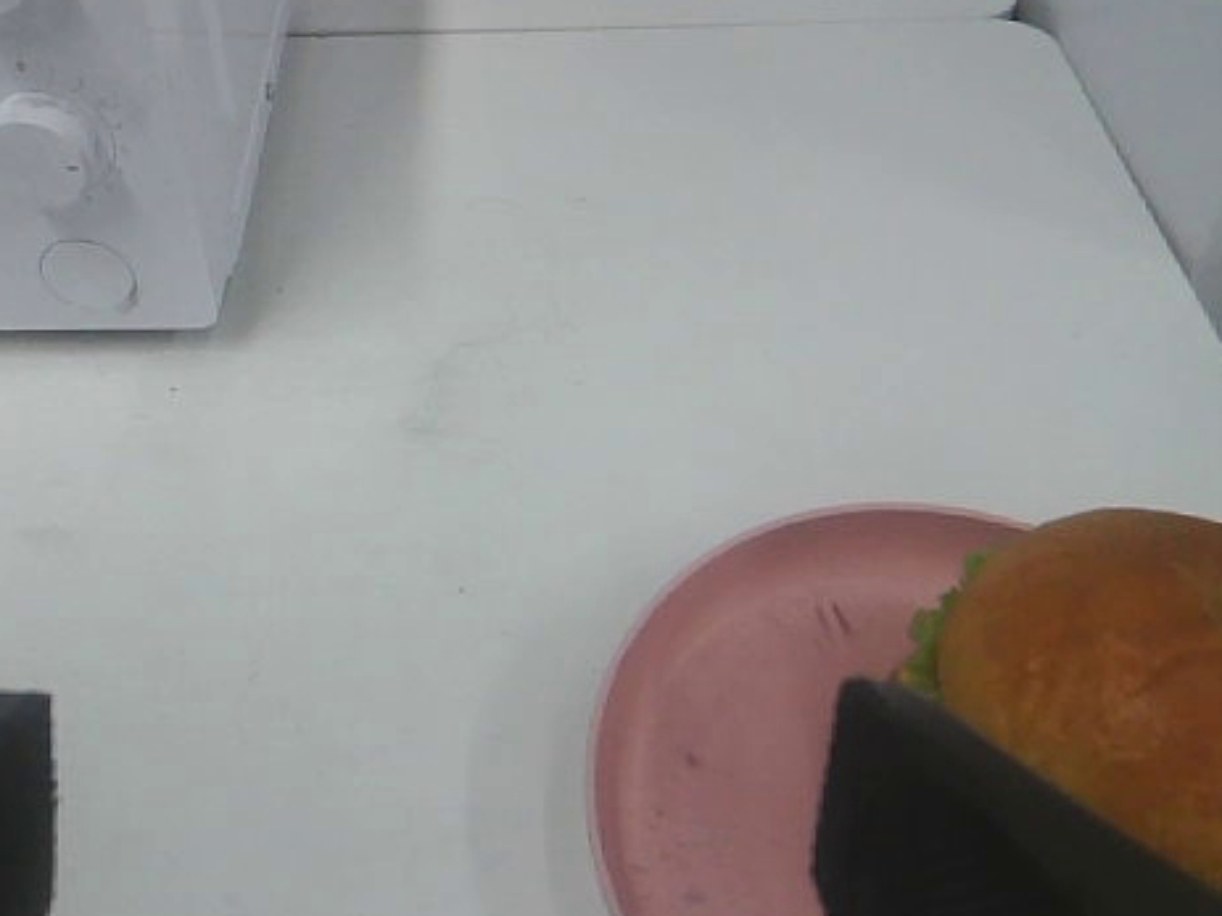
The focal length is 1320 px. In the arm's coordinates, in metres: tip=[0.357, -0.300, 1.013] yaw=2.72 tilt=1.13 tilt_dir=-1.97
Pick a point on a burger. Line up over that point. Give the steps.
Burger: pixel (1138, 653)
Going straight down, the gripper lands: below the picture
Error right in the picture ≈ 0.161 m
Error up in the picture ≈ 0.116 m
Picture right, in the arm's axes = (cos(yaw), sin(yaw)) = (cos(2.72), sin(2.72)) = (-0.912, 0.409)
Picture up, in the arm's axes = (-sin(yaw), cos(yaw)) = (-0.409, -0.912)
Move = error right × picture right + error up × picture up = 0.161 × (-0.912, 0.409) + 0.116 × (-0.409, -0.912) = (-0.194, -0.040) m
Goal = tip + move = (0.357, -0.300) + (-0.194, -0.040) = (0.163, -0.340) m
Length of the move = √((-0.194)² + (-0.040)²) = 0.198 m
Already lined up (within 0.02 m)? 0.198 ≥ 0.02, so no
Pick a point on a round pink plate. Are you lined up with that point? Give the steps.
Round pink plate: pixel (729, 782)
Going straight down, the gripper lands: below the picture
Error right in the picture ≈ 0.081 m
Error up in the picture ≈ 0.138 m
Picture right, in the arm's axes = (cos(yaw), sin(yaw)) = (cos(2.72), sin(2.72)) = (-0.912, 0.409)
Picture up, in the arm's axes = (-sin(yaw), cos(yaw)) = (-0.409, -0.912)
Move = error right × picture right + error up × picture up = 0.081 × (-0.912, 0.409) + 0.138 × (-0.409, -0.912) = (-0.130, -0.093) m
Goal = tip + move = (0.357, -0.300) + (-0.130, -0.093) = (0.227, -0.393) m
Length of the move = √((-0.130)² + (-0.093)²) = 0.160 m
Lined up (within 0.02 m)? 0.160 ≥ 0.02, so no
